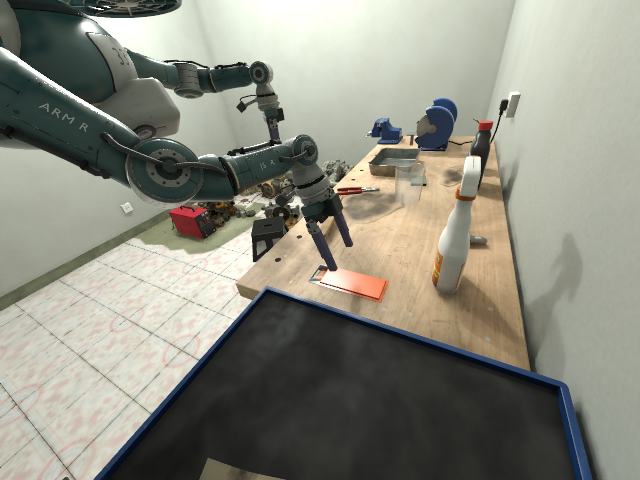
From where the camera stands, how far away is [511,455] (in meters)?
0.259

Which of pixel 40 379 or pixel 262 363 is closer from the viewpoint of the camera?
pixel 262 363

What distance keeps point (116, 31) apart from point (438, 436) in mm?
3599

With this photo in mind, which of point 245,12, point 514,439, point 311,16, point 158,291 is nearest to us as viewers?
point 514,439

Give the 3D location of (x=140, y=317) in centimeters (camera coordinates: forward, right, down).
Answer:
(176.3, -127.9, 55.2)

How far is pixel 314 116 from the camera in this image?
2.988 meters

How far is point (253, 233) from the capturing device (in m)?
2.063

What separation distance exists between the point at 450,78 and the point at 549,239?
240.4cm

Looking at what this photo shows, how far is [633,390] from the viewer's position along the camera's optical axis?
0.224 m

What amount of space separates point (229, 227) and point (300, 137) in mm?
2456

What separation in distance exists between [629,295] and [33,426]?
86.59 inches

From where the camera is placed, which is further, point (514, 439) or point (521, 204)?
point (521, 204)

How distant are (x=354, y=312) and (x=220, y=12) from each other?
3.766 metres

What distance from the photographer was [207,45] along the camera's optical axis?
3106 millimetres

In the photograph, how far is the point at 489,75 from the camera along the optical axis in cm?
209.8

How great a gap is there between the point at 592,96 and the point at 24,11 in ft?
2.672

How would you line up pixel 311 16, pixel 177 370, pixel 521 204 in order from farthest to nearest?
1. pixel 311 16
2. pixel 177 370
3. pixel 521 204

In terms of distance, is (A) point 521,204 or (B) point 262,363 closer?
(B) point 262,363

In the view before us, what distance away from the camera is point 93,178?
92.67 inches

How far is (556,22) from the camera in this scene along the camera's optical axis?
0.691 metres

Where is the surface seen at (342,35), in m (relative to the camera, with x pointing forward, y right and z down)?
(2.411, 0.219, -1.992)

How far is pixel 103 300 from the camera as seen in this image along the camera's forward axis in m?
1.953

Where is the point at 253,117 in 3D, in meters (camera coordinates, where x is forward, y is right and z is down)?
(3.384, -0.909, -1.675)
